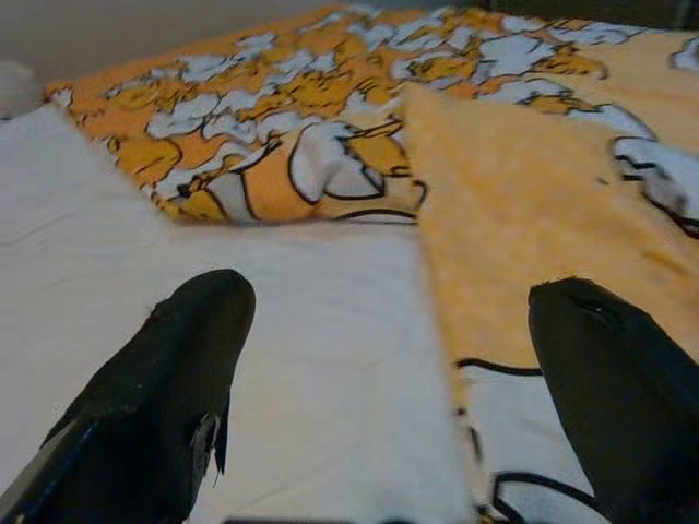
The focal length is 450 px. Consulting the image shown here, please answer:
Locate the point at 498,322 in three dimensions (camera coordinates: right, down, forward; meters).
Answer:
(0.103, 0.042, 0.318)

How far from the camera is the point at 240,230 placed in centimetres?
48.1

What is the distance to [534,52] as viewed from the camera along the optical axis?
74.5 cm

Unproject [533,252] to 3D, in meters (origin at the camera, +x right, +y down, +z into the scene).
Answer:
(0.146, -0.009, 0.362)

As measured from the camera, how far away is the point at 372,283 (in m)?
0.390

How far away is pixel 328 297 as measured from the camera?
1.270ft

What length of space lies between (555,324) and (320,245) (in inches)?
14.20

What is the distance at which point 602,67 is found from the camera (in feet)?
2.169

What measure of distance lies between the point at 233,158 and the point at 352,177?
211 millimetres

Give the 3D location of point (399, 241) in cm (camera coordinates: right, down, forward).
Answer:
(4.3, -2.0, 41.9)

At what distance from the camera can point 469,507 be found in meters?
0.249

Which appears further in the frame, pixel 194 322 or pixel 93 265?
pixel 93 265

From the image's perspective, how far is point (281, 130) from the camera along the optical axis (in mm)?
636

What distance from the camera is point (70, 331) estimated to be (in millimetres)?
404

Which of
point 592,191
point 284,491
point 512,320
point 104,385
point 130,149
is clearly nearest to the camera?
point 104,385

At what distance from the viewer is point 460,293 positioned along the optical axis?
1.118 ft

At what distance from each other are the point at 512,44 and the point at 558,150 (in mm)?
488

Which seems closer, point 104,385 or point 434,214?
point 104,385

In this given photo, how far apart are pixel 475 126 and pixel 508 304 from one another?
220mm

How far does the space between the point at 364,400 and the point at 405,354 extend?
0.150 ft

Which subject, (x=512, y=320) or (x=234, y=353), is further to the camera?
(x=512, y=320)

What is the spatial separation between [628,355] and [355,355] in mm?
276

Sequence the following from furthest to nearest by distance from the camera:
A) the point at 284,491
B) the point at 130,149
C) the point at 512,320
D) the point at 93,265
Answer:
the point at 130,149
the point at 93,265
the point at 512,320
the point at 284,491
